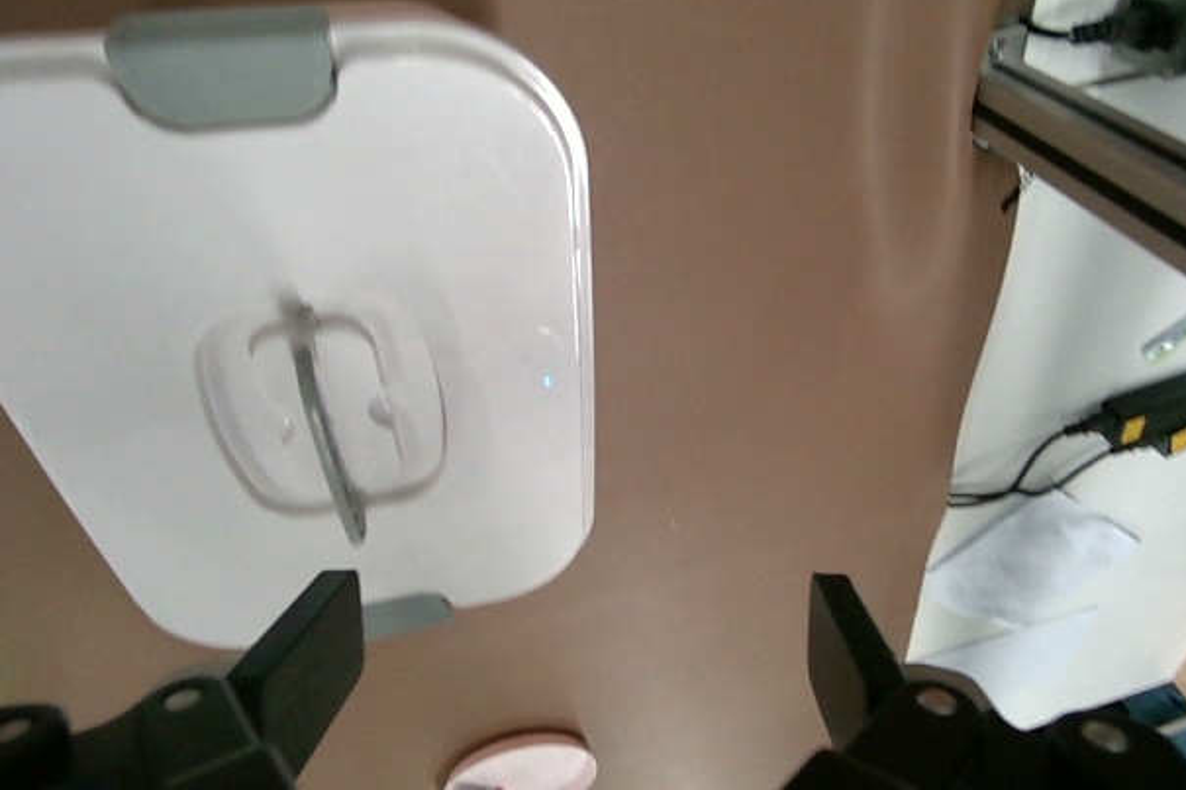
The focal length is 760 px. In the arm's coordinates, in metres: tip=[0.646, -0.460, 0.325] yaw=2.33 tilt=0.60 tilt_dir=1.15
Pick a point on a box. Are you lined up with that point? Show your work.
Box: at (469, 242)
Where the gripper would land if it went straight down: (490, 233)
Error right in the image ≈ -0.008 m
Error up in the image ≈ -0.003 m
Image right, in the arm's axes = (cos(yaw), sin(yaw)) = (cos(2.33), sin(2.33)) = (-0.688, 0.725)
Image up, in the arm's axes = (-sin(yaw), cos(yaw)) = (-0.725, -0.688)
Move = error right × image right + error up × image up = -0.008 × (-0.688, 0.725) + (-0.003) × (-0.725, -0.688) = (0.008, -0.004) m
New position = tip + move = (0.646, -0.460) + (0.008, -0.004) = (0.654, -0.464) m
Length of the move = √(0.008² + (-0.004)²) = 0.009 m
Lined up (within 0.02 m)? 0.009 < 0.02, so yes
